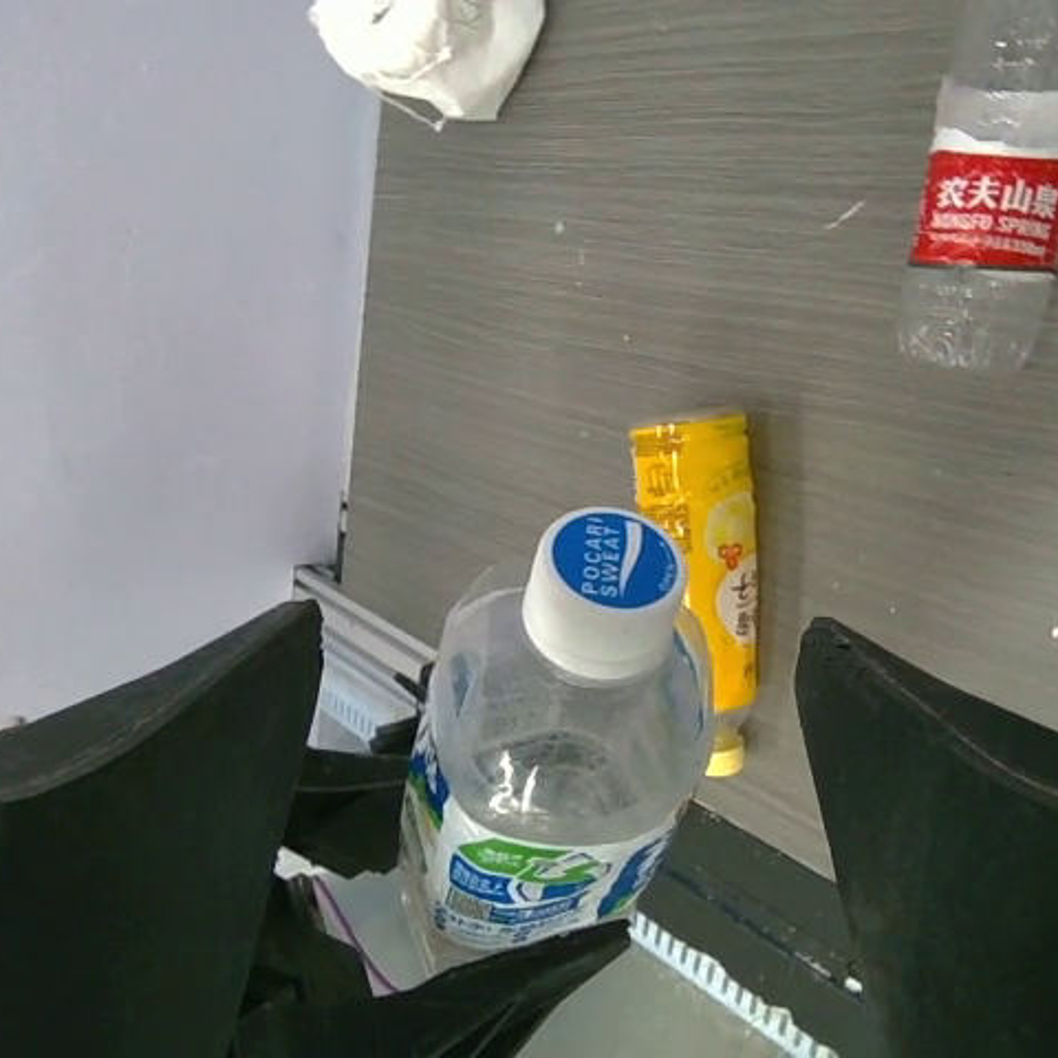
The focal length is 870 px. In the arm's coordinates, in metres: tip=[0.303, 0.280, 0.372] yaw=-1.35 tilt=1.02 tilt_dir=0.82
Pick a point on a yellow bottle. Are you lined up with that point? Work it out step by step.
Yellow bottle: pixel (691, 457)
Spot straight below the gripper: (601, 621)
Gap right in the image: about -0.170 m (as if seen from straight overhead; perspective puts the point's pixel right of the landing spot)
Gap up in the image: about 0.027 m
Image right, in the arm's axes = (cos(yaw), sin(yaw)) = (cos(-1.35), sin(-1.35)) = (0.219, -0.976)
Image up, in the arm's axes = (-sin(yaw), cos(yaw)) = (0.976, 0.219)
Move = gap right * image right + gap up * image up = -0.170 * (0.219, -0.976) + 0.027 * (0.976, 0.219) = (-0.011, 0.172) m
New position = tip + move = (0.303, 0.280) + (-0.011, 0.172) = (0.292, 0.452) m
Distance to move = sqrt((-0.011)^2 + 0.172^2) = 0.172 m
Lined up (within 0.02 m)? 0.172 >= 0.02, so no
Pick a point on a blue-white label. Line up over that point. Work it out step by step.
Blue-white label: pixel (618, 560)
Spot straight below the gripper: (601, 621)
Gap right in the image: about -0.004 m
Gap up in the image: about 0.010 m
Image right, in the arm's axes = (cos(yaw), sin(yaw)) = (cos(-1.35), sin(-1.35)) = (0.219, -0.976)
Image up, in the arm's axes = (-sin(yaw), cos(yaw)) = (0.976, 0.219)
Move = gap right * image right + gap up * image up = -0.004 * (0.219, -0.976) + 0.010 * (0.976, 0.219) = (0.009, 0.006) m
New position = tip + move = (0.303, 0.280) + (0.009, 0.006) = (0.312, 0.286) m
Distance to move = sqrt(0.009^2 + 0.006^2) = 0.011 m
Lined up before moving (within 0.02 m)? 0.011 < 0.02, so yes
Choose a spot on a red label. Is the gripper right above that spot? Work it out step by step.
Red label: pixel (995, 210)
Spot straight below the gripper: (601, 621)
Gap right in the image: about -0.019 m (as if seen from straight overhead; perspective puts the point's pixel right of the landing spot)
Gap up in the image: about 0.132 m
Image right, in the arm's axes = (cos(yaw), sin(yaw)) = (cos(-1.35), sin(-1.35)) = (0.219, -0.976)
Image up, in the arm's axes = (-sin(yaw), cos(yaw)) = (0.976, 0.219)
Move = gap right * image right + gap up * image up = -0.019 * (0.219, -0.976) + 0.132 * (0.976, 0.219) = (0.125, 0.047) m
New position = tip + move = (0.303, 0.280) + (0.125, 0.047) = (0.428, 0.327) m
Distance to move = sqrt(0.125^2 + 0.047^2) = 0.134 m
Lined up (within 0.02 m)? 0.134 >= 0.02, so no
